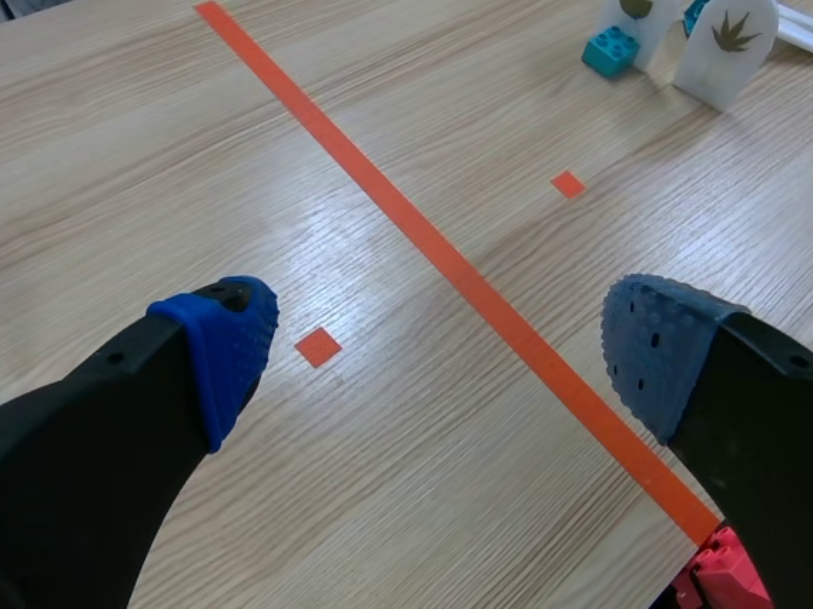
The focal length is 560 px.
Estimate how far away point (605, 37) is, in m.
0.459
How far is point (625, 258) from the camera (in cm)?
37.2
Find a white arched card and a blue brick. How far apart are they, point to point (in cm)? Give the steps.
White arched card: pixel (642, 3), depth ≈ 44.7 cm
Blue brick: pixel (611, 52), depth ≈ 45.2 cm
Offset in the image plane ≈ 4.4 cm
Depth offset = 45.2 - 44.7 = 0.5 cm
Distance = √(offset in the image plane² + depth offset²) = √(4.4² + 0.5²) = 4.4 cm
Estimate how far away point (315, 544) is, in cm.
27.3
